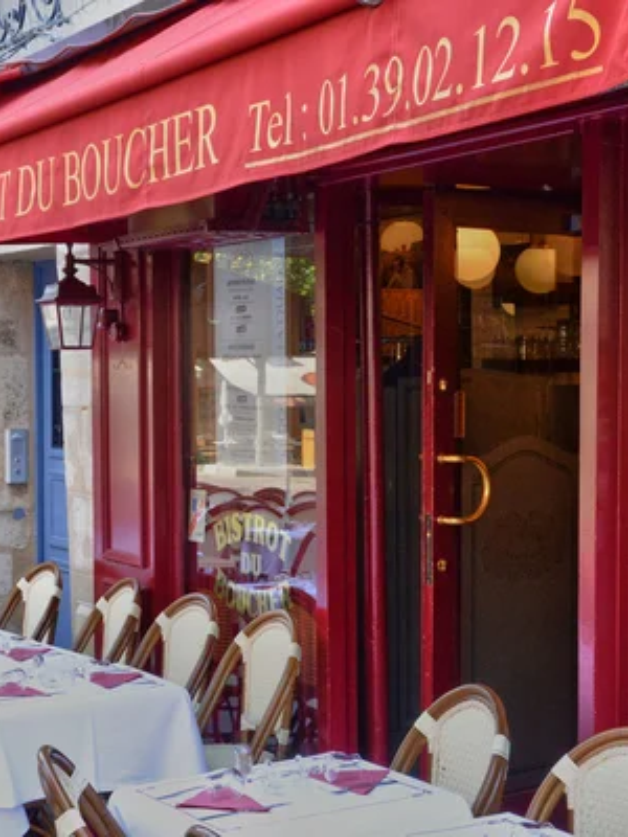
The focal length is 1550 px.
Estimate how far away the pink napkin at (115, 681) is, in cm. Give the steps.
Opposite edges: (89, 677), (140, 677)
Actual size ≈ 19.1 cm
Apparent size = 140 - 89 = 51 px
Distance from the camera = focal length * actual size / apparent size = 1550 * 19.1 / 51 = 580.5 cm
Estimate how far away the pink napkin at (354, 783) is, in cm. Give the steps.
Opposite edges: (311, 776), (387, 776)
Actual size ≈ 21.6 cm
Apparent size = 387 - 311 = 76 px
Distance from the camera = focal length * actual size / apparent size = 1550 * 21.6 / 76 = 440.5 cm
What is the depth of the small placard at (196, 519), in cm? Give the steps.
Opposite edges: (199, 488), (197, 544)
Actual size ≈ 27.0 cm
Apparent size = sqrt((199 - 197)^2 + (544 - 488)^2) = 56 px
Distance from the camera = focal length * actual size / apparent size = 1550 * 27.0 / 56 = 747.3 cm
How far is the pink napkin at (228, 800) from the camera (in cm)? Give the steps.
Opposite edges: (179, 802), (269, 809)
Actual size ≈ 24.1 cm
Apparent size = sqrt((269 - 179)^2 + (809 - 802)^2) = 90 px
Distance from the camera = focal length * actual size / apparent size = 1550 * 24.1 / 90 = 415.1 cm
